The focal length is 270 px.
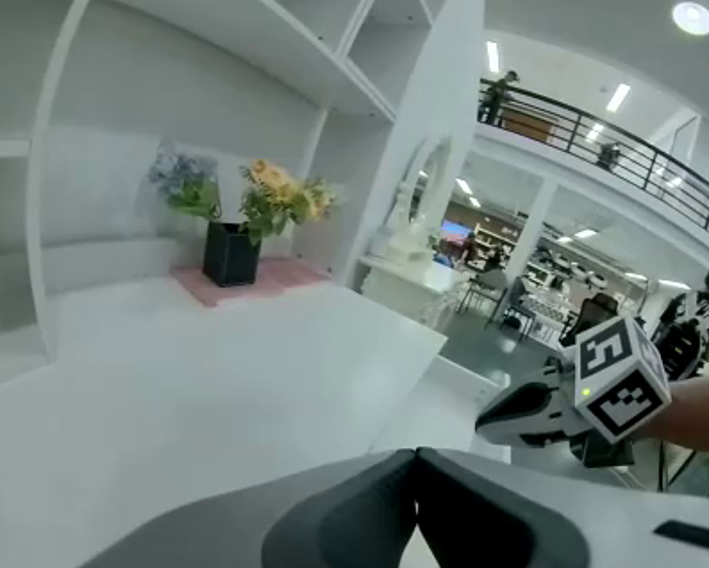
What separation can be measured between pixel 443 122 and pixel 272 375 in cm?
179.4

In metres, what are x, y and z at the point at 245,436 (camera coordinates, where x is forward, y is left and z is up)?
(0.270, 0.128, -0.163)

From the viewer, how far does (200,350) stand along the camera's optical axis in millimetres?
387

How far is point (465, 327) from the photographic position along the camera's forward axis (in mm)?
3255

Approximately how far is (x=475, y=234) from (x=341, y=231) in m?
4.380

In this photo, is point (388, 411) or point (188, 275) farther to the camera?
point (188, 275)

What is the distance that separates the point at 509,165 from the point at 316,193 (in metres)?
4.113

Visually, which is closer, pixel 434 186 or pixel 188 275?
pixel 188 275

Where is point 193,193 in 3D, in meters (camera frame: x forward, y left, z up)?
(0.506, 0.315, 0.178)

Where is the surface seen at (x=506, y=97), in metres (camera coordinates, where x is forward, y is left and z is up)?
(3.583, -2.274, 3.164)

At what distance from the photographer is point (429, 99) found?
1281 mm

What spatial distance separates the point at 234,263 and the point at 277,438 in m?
0.401

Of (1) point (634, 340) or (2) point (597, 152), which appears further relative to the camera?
(2) point (597, 152)

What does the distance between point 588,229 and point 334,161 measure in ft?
17.436

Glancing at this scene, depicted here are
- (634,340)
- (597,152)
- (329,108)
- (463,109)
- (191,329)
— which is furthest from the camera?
(597,152)

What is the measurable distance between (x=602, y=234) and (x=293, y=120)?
5.560 meters

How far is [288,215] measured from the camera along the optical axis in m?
0.549

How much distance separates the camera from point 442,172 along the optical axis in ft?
5.956

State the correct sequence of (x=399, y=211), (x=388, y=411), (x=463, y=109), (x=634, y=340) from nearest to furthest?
(x=634, y=340)
(x=388, y=411)
(x=399, y=211)
(x=463, y=109)

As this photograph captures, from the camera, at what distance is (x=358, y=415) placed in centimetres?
34.7

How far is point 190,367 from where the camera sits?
0.348 m

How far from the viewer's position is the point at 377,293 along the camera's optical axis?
1408 mm

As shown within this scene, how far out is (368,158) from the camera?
770 mm
